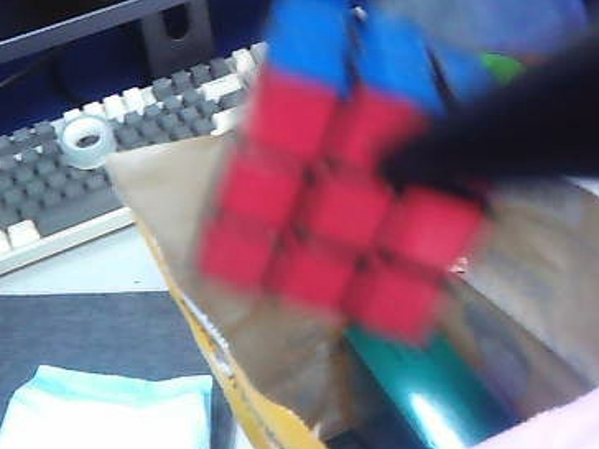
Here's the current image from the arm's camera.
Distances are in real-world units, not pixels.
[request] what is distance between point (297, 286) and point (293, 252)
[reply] 0.9 cm
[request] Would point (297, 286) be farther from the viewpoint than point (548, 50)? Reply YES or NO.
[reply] YES
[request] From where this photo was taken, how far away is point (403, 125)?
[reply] 14.4 cm
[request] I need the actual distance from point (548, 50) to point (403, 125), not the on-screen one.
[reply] 2.8 cm
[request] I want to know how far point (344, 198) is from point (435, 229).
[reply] 1.9 cm
